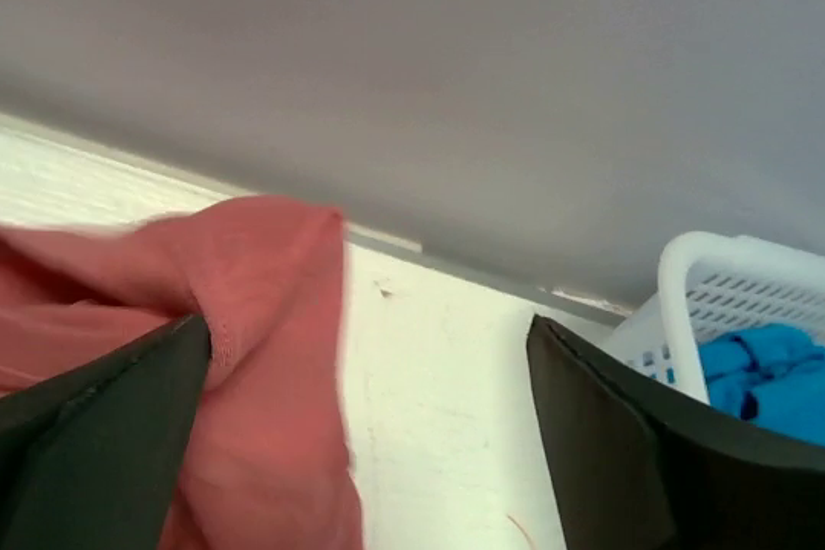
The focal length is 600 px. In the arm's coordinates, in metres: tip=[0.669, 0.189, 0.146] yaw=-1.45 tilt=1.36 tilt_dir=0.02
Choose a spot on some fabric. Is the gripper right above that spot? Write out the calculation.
Fabric: pixel (260, 255)
Spot straight below the gripper: (255, 412)
Offset right in the image ~ -0.006 m
Offset up in the image ~ 0.066 m
Image right, in the arm's axes = (cos(yaw), sin(yaw)) = (cos(-1.45), sin(-1.45)) = (0.121, -0.993)
Image up, in the arm's axes = (-sin(yaw), cos(yaw)) = (0.993, 0.121)
Move = offset right * image right + offset up * image up = -0.006 * (0.121, -0.993) + 0.066 * (0.993, 0.121) = (0.065, 0.014) m
Target = tip + move = (0.669, 0.189) + (0.065, 0.014) = (0.734, 0.203) m
Distance to move = sqrt(0.065**2 + 0.014**2) = 0.066 m
Lined up (within 0.02 m)? 0.066 >= 0.02, so no
